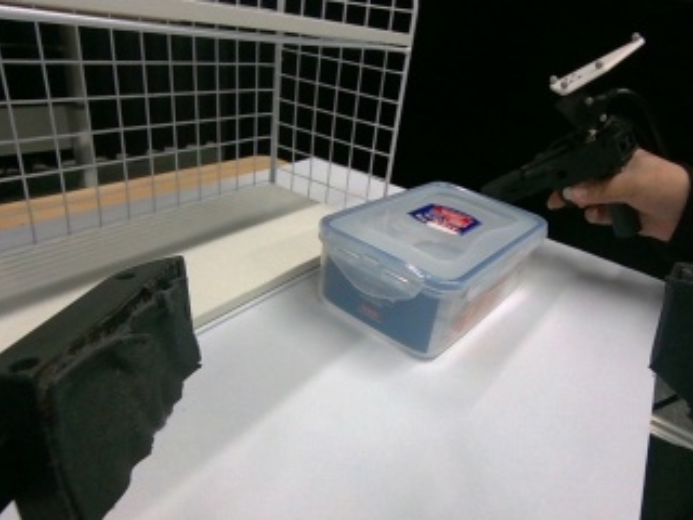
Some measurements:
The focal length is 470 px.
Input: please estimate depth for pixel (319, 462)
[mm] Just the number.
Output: 243
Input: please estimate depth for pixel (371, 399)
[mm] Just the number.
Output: 287
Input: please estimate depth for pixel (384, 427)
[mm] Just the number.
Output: 268
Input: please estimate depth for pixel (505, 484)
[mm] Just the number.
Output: 242
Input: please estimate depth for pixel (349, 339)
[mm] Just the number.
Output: 339
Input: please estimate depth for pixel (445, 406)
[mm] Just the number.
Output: 288
